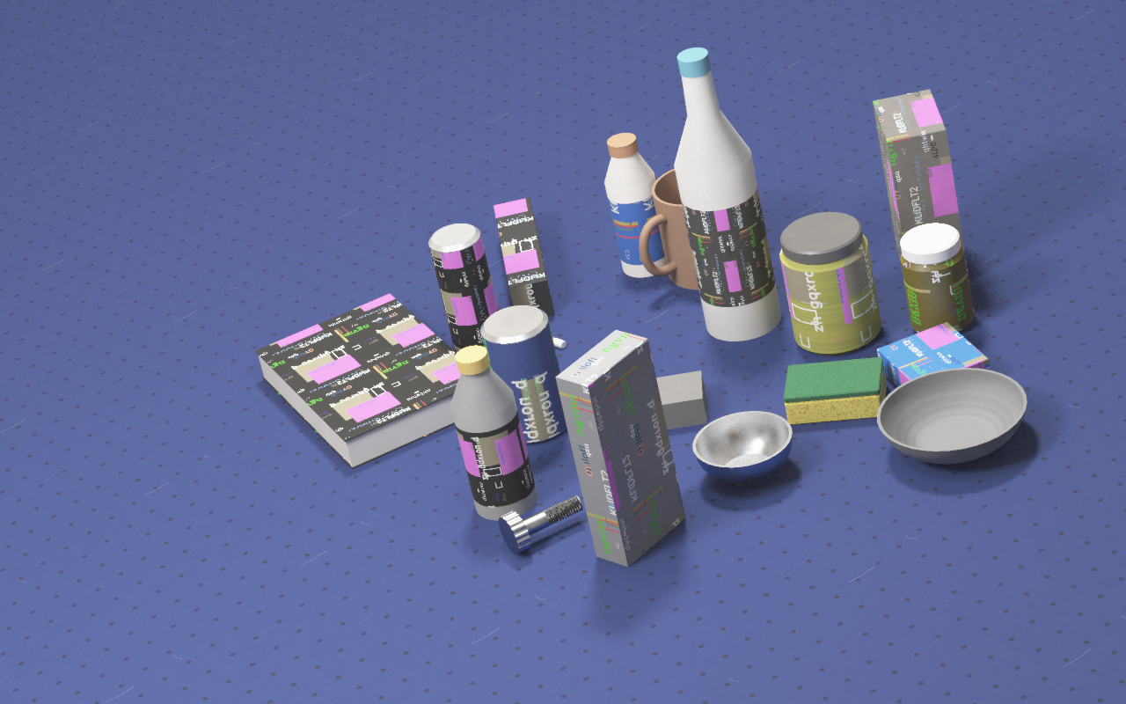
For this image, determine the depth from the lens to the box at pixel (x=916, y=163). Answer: 3.33 m
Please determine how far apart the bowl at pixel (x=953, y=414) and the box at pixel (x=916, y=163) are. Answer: 0.28 m
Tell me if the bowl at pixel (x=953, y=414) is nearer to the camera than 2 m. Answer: no
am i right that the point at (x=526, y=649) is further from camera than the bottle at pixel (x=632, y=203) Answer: no
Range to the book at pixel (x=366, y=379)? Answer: 3.40 m
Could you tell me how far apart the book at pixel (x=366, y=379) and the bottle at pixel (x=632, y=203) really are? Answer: 0.33 m
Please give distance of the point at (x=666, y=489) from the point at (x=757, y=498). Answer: 0.09 m
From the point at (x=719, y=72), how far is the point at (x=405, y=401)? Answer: 0.74 m
